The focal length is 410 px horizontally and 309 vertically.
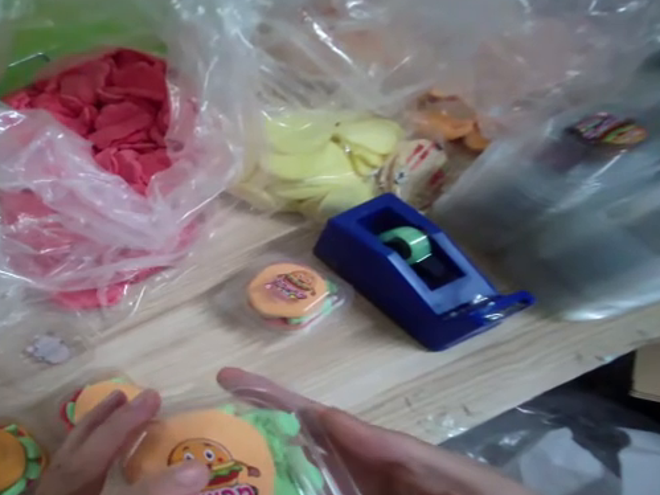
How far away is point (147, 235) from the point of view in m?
0.259

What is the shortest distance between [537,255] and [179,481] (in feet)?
1.168

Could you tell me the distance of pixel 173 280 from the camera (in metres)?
0.364

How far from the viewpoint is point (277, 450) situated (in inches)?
5.61

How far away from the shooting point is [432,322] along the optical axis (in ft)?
1.166

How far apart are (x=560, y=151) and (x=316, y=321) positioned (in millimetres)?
212

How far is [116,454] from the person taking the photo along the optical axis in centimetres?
12.0

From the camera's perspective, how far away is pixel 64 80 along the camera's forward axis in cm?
42.6

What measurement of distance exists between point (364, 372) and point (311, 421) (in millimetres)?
204

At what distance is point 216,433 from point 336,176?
317 mm

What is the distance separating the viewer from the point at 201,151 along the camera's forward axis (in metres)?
0.322

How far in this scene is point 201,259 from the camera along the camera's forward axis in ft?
1.259

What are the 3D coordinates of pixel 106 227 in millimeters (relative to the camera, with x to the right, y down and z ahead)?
(-141, -23, 254)

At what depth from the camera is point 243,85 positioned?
337mm

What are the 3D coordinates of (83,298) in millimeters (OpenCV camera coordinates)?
(-208, 53, 321)

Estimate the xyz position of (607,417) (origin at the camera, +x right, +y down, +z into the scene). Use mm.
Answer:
(428, 380, 867)

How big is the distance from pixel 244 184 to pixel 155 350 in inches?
8.30
